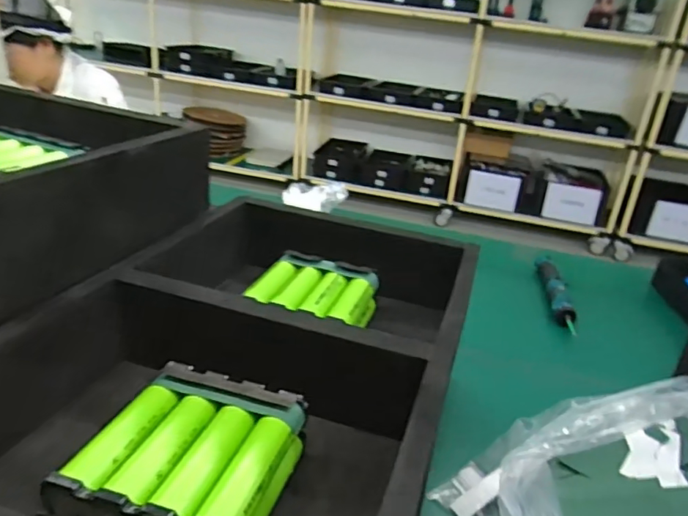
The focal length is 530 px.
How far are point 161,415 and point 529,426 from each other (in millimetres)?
458

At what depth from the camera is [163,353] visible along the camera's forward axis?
1.836 ft

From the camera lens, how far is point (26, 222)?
470mm

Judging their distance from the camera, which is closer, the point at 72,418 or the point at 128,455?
the point at 128,455

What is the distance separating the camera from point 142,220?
61.8cm

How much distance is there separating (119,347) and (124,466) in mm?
188

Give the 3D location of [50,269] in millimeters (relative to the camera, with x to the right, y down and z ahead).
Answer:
(-267, 10, 509)

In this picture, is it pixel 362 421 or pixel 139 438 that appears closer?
pixel 139 438

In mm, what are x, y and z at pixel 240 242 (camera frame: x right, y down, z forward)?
(-144, -21, 765)

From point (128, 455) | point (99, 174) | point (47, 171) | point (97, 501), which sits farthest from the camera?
point (99, 174)

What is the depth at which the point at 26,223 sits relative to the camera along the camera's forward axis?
470 millimetres

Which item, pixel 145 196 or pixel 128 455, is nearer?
pixel 128 455

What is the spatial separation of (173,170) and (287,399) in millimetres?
331

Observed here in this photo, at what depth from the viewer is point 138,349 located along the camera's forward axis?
561mm

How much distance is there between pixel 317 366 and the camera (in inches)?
20.91

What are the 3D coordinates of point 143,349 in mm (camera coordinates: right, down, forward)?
(-203, 93, 560)

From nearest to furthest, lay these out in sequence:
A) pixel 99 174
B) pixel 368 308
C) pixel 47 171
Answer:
1. pixel 47 171
2. pixel 99 174
3. pixel 368 308

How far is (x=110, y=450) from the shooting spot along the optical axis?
0.404 m

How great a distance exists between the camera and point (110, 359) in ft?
1.815

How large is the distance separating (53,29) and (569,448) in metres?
1.648

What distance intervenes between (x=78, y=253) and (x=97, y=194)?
2.39 inches

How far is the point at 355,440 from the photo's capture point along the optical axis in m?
0.502
